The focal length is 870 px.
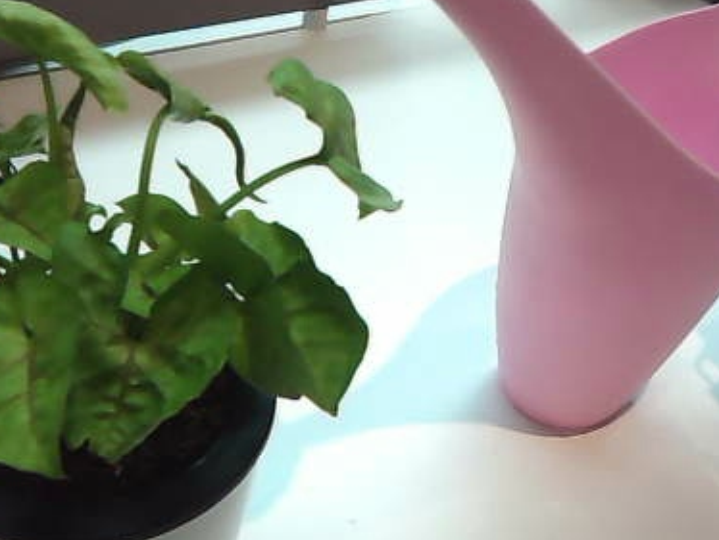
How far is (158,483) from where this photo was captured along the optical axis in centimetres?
29.4

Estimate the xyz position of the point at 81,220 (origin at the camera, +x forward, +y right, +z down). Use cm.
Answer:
(27.1, -8.5, -1.5)

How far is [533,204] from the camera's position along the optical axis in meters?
0.395

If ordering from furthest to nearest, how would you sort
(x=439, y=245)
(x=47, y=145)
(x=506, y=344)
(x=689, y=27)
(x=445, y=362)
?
1. (x=439, y=245)
2. (x=445, y=362)
3. (x=506, y=344)
4. (x=689, y=27)
5. (x=47, y=145)

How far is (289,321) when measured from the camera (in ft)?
0.833

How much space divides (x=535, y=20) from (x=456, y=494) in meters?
0.252

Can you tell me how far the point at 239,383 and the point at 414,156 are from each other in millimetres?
403

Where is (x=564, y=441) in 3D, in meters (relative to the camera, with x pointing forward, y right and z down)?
(0.493, 0.117, 0.098)

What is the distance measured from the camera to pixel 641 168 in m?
0.342

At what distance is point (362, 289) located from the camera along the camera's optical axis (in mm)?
574

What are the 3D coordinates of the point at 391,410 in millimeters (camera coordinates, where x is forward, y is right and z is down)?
(497, 18, 81)

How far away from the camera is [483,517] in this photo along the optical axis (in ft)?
1.468

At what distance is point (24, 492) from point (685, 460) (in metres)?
0.364

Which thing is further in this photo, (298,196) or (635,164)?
(298,196)

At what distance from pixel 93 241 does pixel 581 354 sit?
0.273 m

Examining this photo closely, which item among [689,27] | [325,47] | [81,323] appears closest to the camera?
[81,323]

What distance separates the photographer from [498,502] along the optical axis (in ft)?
1.497

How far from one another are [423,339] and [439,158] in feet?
0.683

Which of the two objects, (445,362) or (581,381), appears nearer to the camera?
(581,381)

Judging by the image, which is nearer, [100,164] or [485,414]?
[485,414]

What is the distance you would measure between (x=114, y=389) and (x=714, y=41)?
1.144 ft

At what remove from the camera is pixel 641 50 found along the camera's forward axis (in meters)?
0.445

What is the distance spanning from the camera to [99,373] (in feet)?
0.786
